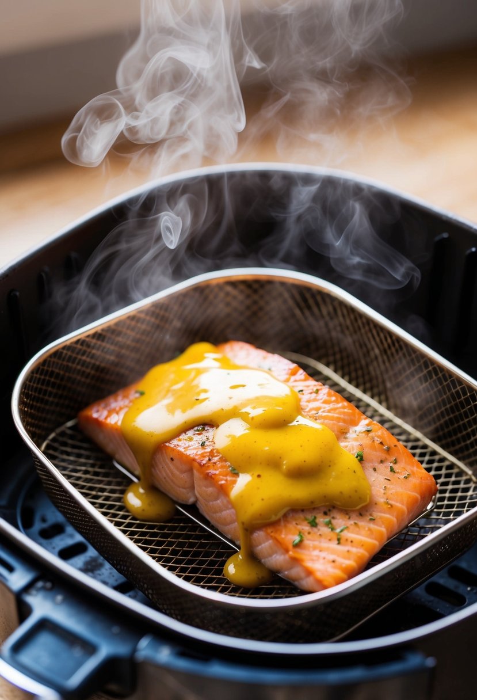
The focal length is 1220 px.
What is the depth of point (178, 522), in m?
0.49
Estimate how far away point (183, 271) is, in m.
0.58
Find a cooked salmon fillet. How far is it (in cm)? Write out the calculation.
Pixel: (296, 531)
Opposite edges: (78, 417), (414, 517)
Size in pixels = √((414 − 78)² + (517 − 417)²) = 351 px
True size ≈ 13.5 cm
Depth = focal length × true size ÷ size in pixels = 1220 × 13.5 ÷ 351 = 46.9 cm
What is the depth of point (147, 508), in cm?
48.7
